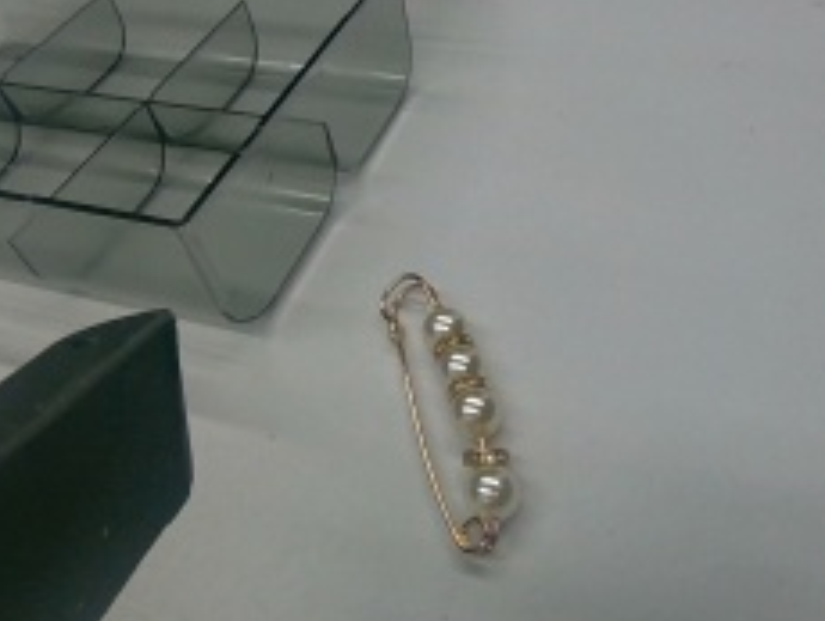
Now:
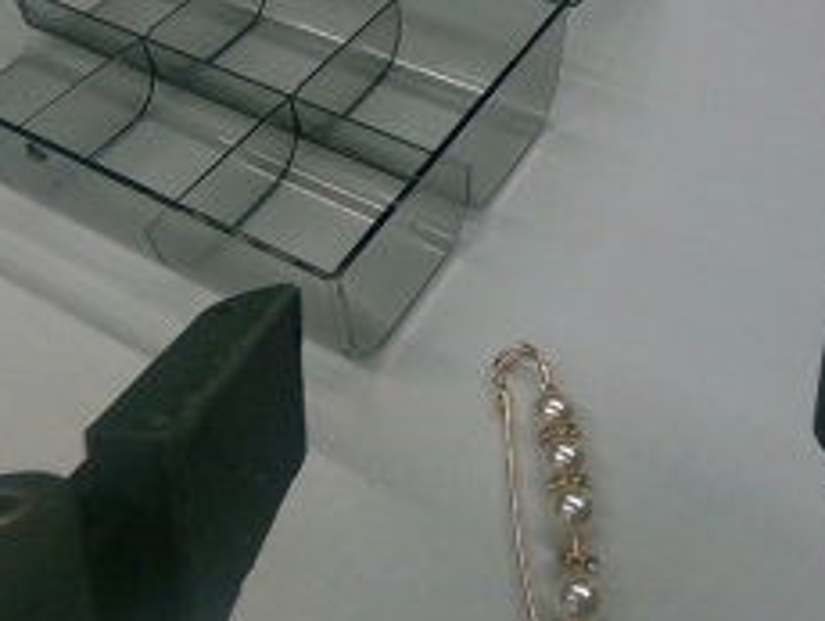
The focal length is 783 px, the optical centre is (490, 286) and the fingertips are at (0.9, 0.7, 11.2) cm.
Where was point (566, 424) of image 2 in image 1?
[458, 335]
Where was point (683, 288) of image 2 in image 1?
[562, 200]
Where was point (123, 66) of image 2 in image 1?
out of view
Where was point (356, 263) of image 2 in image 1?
[205, 208]
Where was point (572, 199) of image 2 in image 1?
[444, 148]
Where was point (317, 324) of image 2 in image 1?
[185, 290]
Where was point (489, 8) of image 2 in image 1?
out of view
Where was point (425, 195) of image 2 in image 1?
[285, 161]
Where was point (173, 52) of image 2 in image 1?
[28, 88]
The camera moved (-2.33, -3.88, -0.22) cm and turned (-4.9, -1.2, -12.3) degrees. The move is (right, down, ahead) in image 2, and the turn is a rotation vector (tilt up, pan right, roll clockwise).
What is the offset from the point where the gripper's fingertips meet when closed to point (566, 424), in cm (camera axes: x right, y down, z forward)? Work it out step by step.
In image 1: (458, 335)
Lens distortion: small
Without the rotation = (458, 335) rotated by (4.9, 1.2, 12.3) degrees = (472, 262)
Parallax in y = 262 - 424 = -162 px
Pixels from centre = 262 - 286 = -24 px
Depth = (focal length · move down - pixels from centre · move ahead) / parallax = (783 · (-3.88) - (-24) · (-0.22)) / (-162) = (-3038.04 - 5.28) / (-162) = -3043.32 / (-162) = 18.8 cm
Right of the camera = (x - centre x) · depth / focal length = (566 - 490) · 18.8 / 783 = 1.8 cm
Down from the camera = (y - centre y) · depth / focal length = (424 - 286) · 18.8 / 783 = 3.3 cm
From the fingertips = (right, down, depth) - fingertips = (1.8, 3.3, 18.8) - (0.9, 0.7, 11.2) = (0.9, 2.6, 7.6) cm
Between the fingers? no
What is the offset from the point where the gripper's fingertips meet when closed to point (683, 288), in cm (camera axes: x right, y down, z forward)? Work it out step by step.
In image 1: (562, 200)
Lens distortion: small
Without the rotation = (562, 200) rotated by (4.9, 1.2, 12.3) degrees = (604, 151)
Parallax in y = 151 - 288 = -137 px
Pixels from centre = 151 - 286 = -135 px
Depth = (focal length · move down - pixels from centre · move ahead) / parallax = (783 · (-3.88) - (-135) · (-0.22)) / (-137) = (-3038.04 - 29.7) / (-137) = -3067.74 / (-137) = 22.4 cm
Right of the camera = (x - centre x) · depth / focal length = (683 - 490) · 22.4 / 783 = 5.5 cm
Down from the camera = (y - centre y) · depth / focal length = (288 - 286) · 22.4 / 783 = 0.1 cm
From the fingertips = (right, down, depth) - fingertips = (5.5, 0.1, 22.4) - (0.9, 0.7, 11.2) = (4.6, -0.6, 11.2) cm
Between the fingers? no
